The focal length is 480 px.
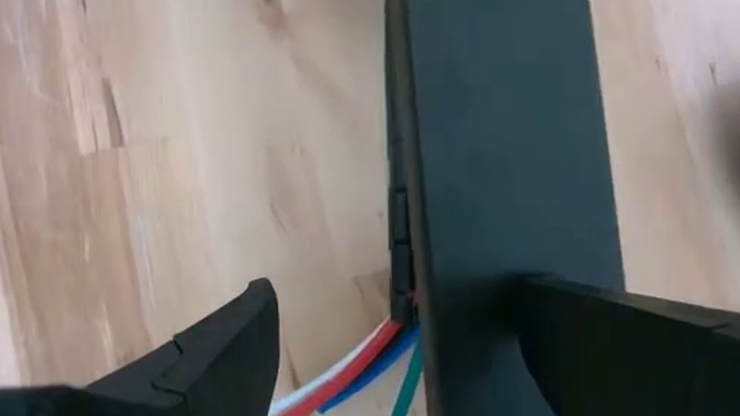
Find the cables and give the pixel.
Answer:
(350, 372)

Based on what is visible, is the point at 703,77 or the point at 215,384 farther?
the point at 703,77

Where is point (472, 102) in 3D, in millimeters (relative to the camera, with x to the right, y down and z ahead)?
(24, -24, 112)

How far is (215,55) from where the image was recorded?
0.182 metres

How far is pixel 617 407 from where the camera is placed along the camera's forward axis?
0.077 meters

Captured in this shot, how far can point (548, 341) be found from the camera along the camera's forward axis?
9.5 cm

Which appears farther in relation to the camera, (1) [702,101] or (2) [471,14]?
(1) [702,101]

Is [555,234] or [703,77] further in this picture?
[703,77]

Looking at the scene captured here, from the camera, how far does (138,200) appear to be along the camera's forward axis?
0.583ft

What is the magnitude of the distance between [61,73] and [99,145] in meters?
0.033

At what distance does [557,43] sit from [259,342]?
0.314 feet

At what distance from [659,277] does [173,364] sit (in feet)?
0.556

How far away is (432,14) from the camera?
0.113 metres

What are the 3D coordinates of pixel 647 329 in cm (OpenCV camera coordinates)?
(4.0, 1.8, 7.0)

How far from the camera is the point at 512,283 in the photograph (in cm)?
10.9

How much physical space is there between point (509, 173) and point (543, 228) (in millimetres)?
15

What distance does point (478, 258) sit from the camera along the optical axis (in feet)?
0.357

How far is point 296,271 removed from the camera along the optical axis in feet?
0.574
